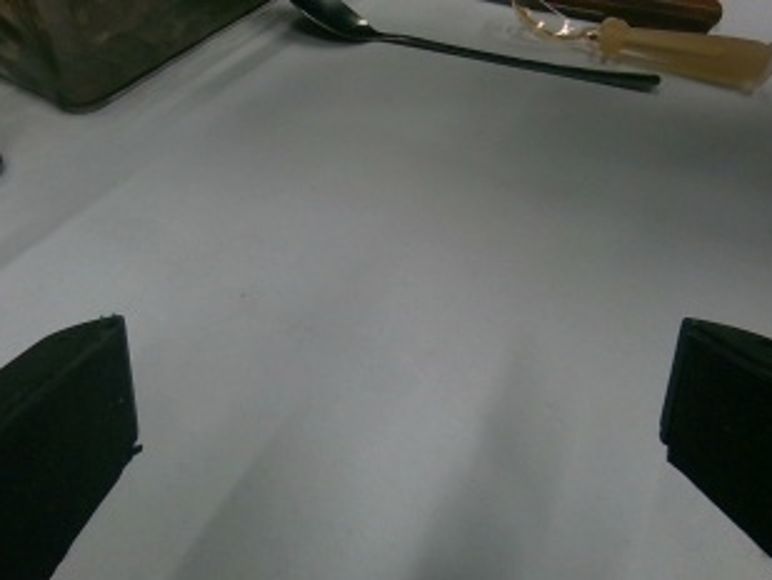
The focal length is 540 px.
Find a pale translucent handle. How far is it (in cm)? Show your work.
Location: (725, 61)
Opposite edges: (684, 77), (691, 32)
Apparent size = sqrt((691 - 684)**2 + (77 - 32)**2) = 46 px
Physical size ~ 2.1 cm
Depth = focal length * physical size / apparent size = 540 * 2.1 / 46 = 24.7 cm
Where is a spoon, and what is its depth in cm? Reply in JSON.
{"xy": [356, 31], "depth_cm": 25.0}
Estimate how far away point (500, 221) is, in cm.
18.9
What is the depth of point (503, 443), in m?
0.138
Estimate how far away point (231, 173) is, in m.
0.191
